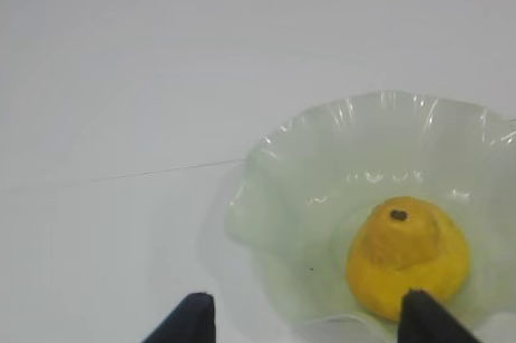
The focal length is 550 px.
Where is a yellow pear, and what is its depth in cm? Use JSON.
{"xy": [408, 246], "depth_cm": 29.1}
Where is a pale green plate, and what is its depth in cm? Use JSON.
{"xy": [351, 154], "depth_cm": 41.7}
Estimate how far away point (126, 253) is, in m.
0.397
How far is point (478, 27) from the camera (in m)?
0.593
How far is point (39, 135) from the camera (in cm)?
50.3
